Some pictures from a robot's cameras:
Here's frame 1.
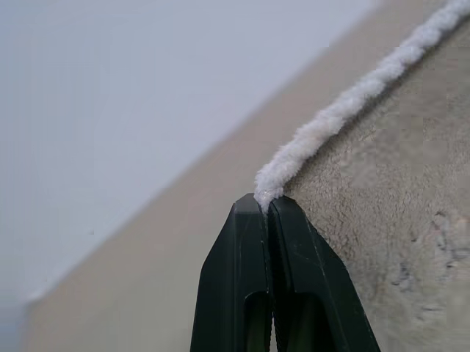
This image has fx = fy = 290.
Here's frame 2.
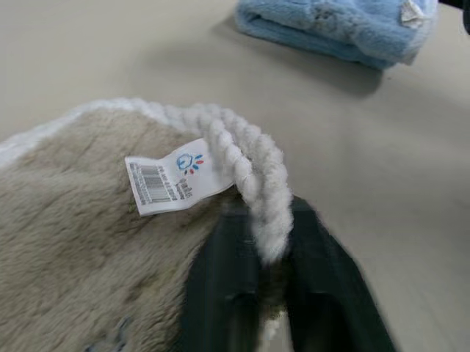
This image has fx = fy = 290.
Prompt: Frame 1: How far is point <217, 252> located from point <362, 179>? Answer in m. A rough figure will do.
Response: 0.06 meters

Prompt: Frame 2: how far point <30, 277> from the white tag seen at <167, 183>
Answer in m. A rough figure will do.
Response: 0.05 meters

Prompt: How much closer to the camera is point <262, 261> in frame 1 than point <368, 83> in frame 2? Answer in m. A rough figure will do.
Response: 0.19 meters

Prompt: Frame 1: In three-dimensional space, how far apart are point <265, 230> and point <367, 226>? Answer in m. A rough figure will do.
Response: 0.04 meters

